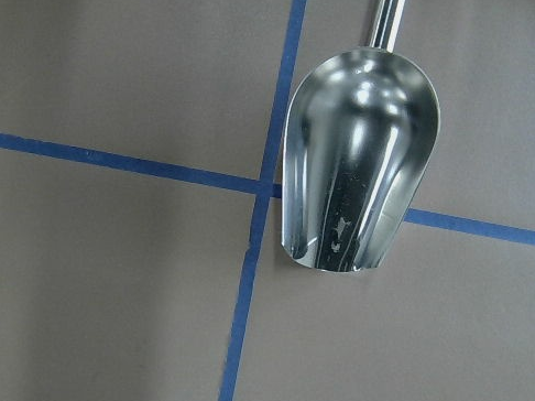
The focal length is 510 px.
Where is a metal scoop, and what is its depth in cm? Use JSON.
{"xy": [361, 177], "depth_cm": 33.0}
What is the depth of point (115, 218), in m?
0.355
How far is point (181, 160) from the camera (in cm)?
35.6
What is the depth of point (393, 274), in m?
0.362
